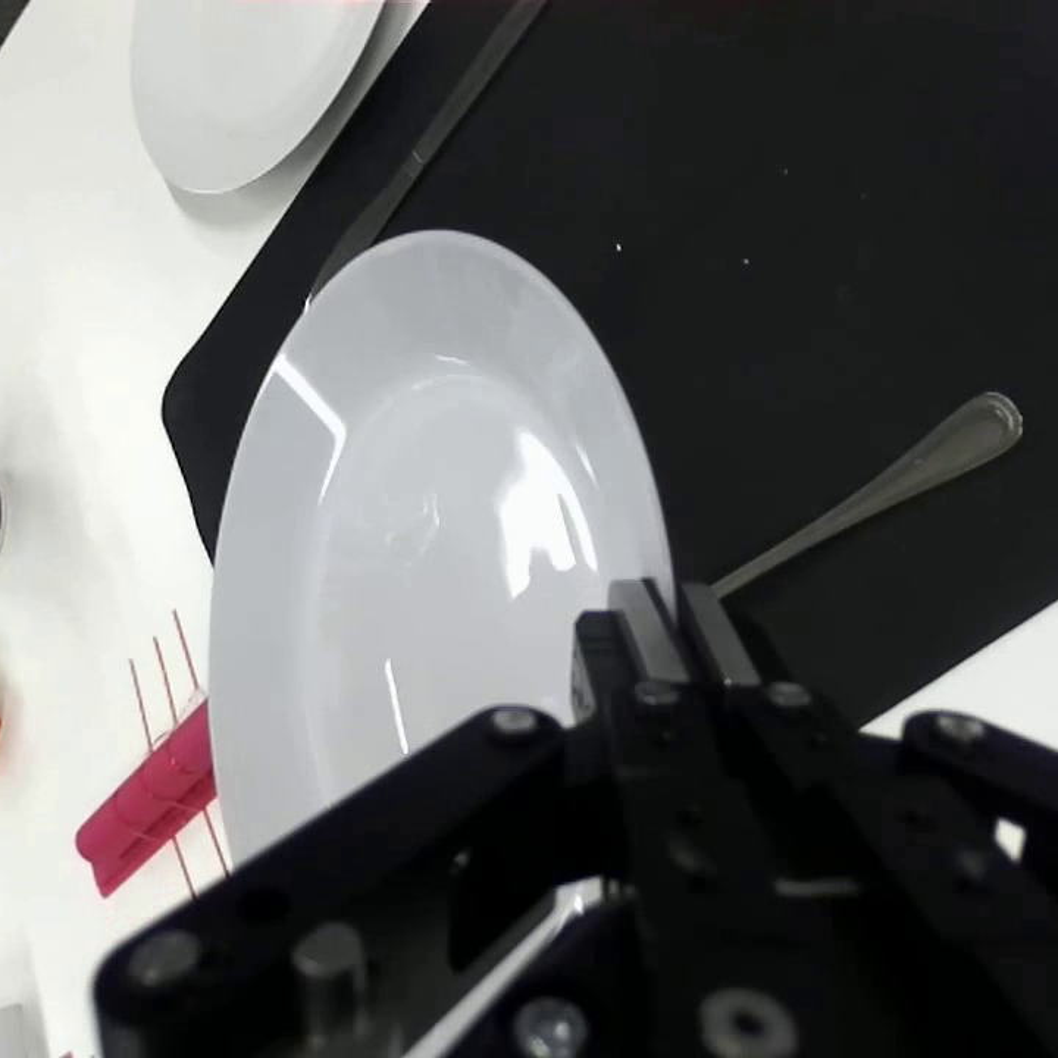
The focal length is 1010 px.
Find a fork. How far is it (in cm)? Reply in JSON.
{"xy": [877, 492], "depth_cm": 30.9}
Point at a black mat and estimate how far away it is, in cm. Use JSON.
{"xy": [866, 263], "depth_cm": 32.0}
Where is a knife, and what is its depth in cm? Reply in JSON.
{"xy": [423, 155], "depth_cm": 45.9}
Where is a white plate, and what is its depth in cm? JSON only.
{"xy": [438, 501], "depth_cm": 24.8}
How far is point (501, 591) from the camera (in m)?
0.232
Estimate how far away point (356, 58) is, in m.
0.471
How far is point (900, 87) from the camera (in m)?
0.318
